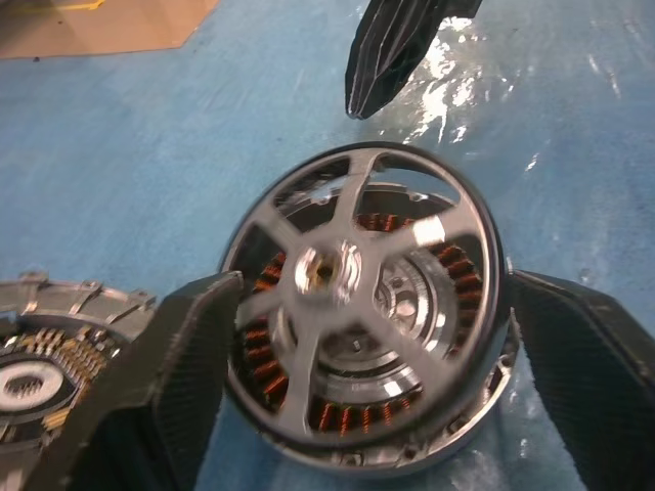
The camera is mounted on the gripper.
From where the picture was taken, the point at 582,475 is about 7.1 cm away.
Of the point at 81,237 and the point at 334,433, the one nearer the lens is the point at 334,433.
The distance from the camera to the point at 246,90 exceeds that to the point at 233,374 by 15.8 cm.
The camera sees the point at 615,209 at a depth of 16.4 cm.
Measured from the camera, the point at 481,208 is 10.9 cm away.
